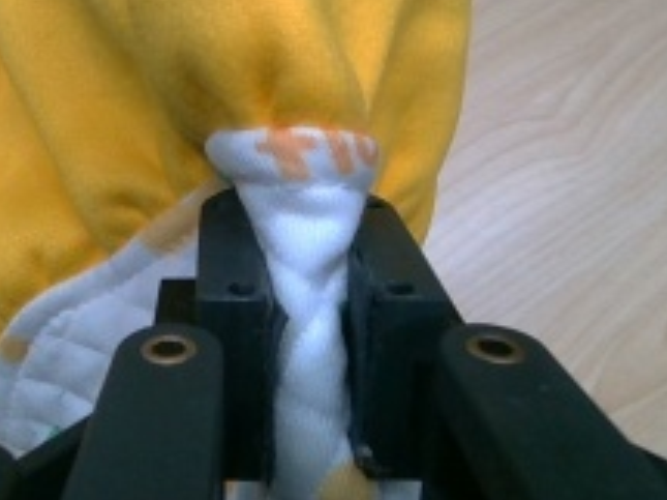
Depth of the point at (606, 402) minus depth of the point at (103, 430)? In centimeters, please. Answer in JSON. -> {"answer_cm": 27}
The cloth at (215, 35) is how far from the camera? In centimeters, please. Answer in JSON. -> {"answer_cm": 8}
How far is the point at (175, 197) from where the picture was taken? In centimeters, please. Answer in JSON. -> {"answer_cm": 11}
